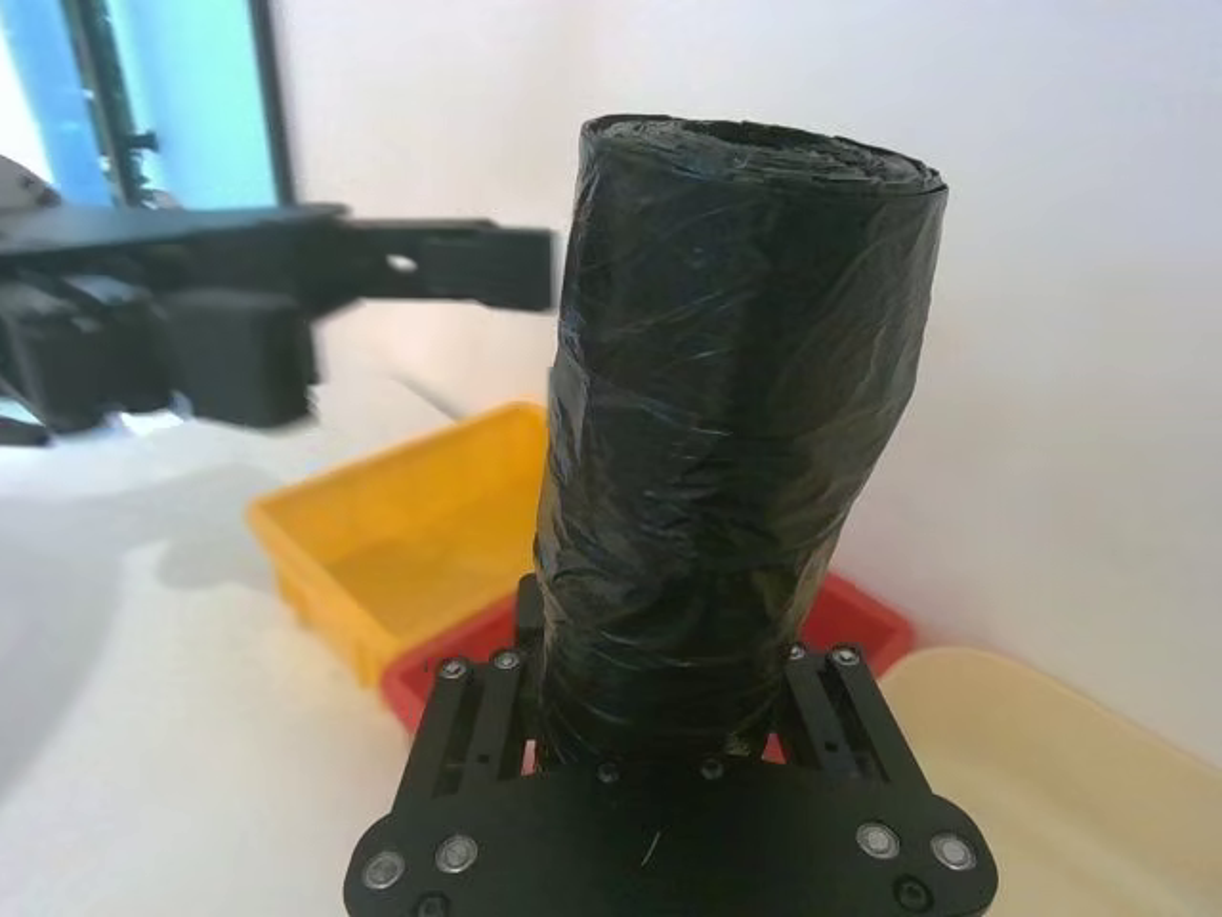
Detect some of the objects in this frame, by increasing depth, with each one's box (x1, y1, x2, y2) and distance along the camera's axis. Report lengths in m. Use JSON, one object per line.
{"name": "beige plastic bin", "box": [882, 648, 1222, 917], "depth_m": 0.379}
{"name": "red plastic bin", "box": [382, 575, 915, 734], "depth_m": 0.443}
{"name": "yellow plastic bin", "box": [248, 403, 546, 686], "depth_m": 0.549}

